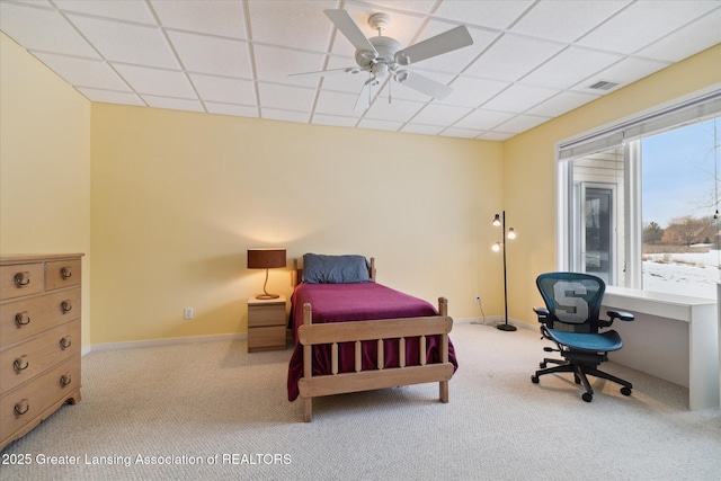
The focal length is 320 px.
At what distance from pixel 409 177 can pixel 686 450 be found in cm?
348

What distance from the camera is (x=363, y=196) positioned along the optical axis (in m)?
4.17

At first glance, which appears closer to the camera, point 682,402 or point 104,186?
point 682,402

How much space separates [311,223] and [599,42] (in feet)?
10.3

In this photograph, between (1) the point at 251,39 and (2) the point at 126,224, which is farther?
(2) the point at 126,224

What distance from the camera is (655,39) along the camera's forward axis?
90.4 inches

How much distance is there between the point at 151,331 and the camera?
3.54 meters

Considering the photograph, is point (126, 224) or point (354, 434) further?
point (126, 224)

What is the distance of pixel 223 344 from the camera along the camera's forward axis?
11.8 ft

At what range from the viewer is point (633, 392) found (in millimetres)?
2449

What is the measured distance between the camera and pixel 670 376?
8.62 ft

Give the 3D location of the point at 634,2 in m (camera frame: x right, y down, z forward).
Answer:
(1.69, -1.47, 1.96)

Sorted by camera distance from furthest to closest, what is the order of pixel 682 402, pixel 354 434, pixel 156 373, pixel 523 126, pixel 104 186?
pixel 523 126, pixel 104 186, pixel 156 373, pixel 682 402, pixel 354 434

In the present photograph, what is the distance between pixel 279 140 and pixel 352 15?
204 centimetres

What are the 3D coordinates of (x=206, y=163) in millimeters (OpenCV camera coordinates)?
(-1785, -889, 3680)

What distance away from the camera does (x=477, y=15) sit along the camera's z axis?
2072 millimetres

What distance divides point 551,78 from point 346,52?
1.86 meters

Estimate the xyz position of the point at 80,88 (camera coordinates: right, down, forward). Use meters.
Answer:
(-2.70, -1.47, 3.06)

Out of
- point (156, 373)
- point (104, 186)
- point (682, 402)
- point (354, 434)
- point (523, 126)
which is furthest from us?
point (523, 126)

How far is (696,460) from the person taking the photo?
5.53ft

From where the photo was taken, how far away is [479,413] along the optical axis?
2137 mm

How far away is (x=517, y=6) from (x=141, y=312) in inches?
172

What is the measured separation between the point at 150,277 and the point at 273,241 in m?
1.38
